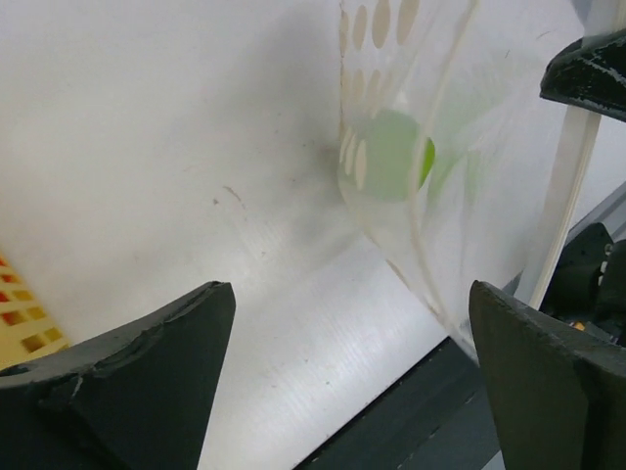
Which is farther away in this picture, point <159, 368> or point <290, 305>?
Point <290, 305>
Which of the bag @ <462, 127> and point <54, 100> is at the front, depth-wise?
Point <54, 100>
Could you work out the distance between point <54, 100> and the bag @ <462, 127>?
374 mm
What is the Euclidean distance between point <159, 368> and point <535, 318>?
90 mm
